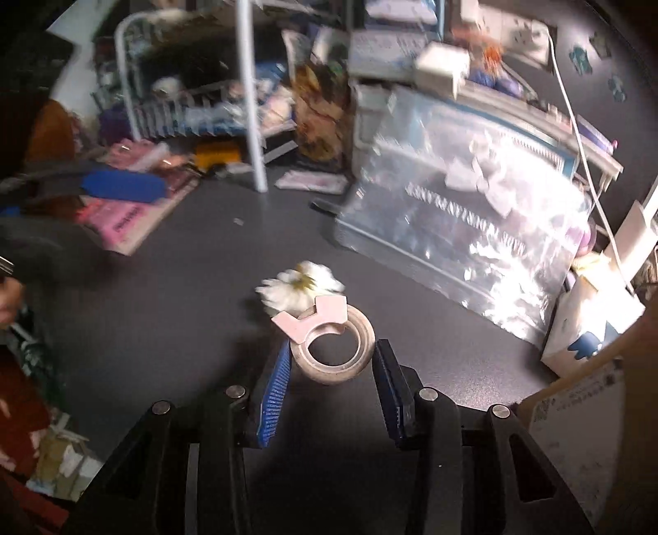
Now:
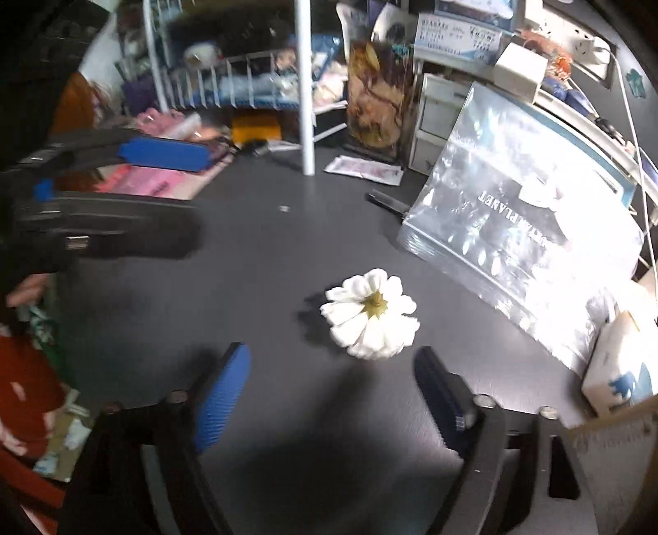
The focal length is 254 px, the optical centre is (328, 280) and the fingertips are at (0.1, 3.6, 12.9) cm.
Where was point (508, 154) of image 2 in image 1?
[434, 147]
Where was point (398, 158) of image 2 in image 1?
[344, 168]
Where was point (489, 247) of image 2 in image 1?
[421, 234]
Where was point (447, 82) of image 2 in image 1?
[381, 91]
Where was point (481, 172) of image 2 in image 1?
[407, 167]
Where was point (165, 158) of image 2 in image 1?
[121, 188]
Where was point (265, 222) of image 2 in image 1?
[221, 236]
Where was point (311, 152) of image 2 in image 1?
[261, 171]
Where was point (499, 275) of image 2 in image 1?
[434, 259]
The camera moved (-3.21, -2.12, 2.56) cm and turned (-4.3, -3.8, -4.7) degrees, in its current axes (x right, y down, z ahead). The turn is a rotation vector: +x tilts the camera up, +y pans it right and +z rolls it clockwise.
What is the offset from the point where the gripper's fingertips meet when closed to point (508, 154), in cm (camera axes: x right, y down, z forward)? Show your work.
In image 1: (434, 147)
Lens distortion: too large to triangulate
Estimated depth ≈ 15.0 cm
Right of the camera ≈ 14.8 cm
Down from the camera ≈ -10.4 cm
Offset = (right, down, depth) - fingertips = (14.8, -10.4, 15.0) - (0.1, 3.6, 12.9) = (14.7, -14.0, 2.1) cm
Between the fingers? no
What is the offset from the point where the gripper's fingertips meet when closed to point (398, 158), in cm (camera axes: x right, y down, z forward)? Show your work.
In image 1: (344, 168)
Lens distortion: too large to triangulate
Estimated depth ≈ 28.2 cm
Right of the camera ≈ 8.8 cm
Down from the camera ≈ -15.3 cm
Offset = (right, down, depth) - fingertips = (8.8, -15.3, 28.2) - (0.1, 3.6, 12.9) = (8.7, -18.9, 15.3) cm
Between the fingers? no
